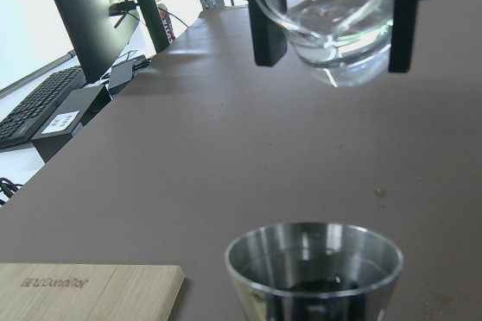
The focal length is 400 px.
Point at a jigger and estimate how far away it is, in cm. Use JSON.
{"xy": [313, 284], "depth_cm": 12.7}
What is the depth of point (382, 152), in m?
0.488
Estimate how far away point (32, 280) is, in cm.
38.3
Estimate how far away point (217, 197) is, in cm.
46.9
